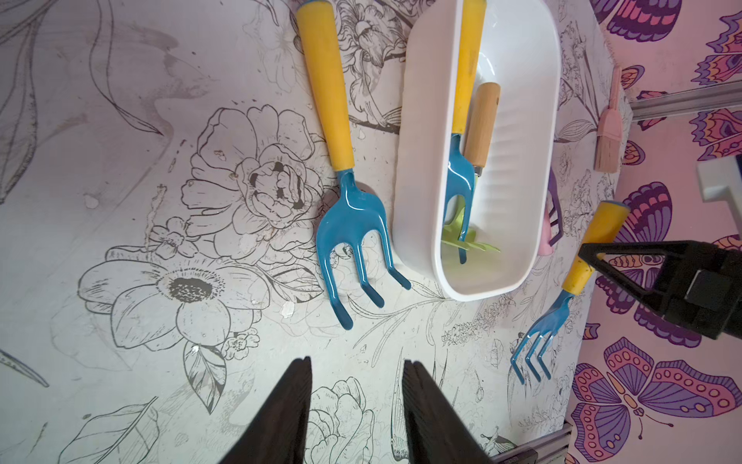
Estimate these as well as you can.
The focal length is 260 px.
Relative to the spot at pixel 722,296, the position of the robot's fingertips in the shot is lower.
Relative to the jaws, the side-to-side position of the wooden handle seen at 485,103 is 132 mm to the right.
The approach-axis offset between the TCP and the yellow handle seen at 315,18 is 143 mm.
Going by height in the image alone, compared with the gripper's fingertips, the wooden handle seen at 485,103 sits higher.
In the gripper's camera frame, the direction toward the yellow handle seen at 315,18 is up.
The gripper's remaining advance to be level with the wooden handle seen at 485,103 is 232 mm.
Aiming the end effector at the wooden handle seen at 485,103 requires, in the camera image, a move up.
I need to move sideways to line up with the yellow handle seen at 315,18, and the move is 27 mm to the left.
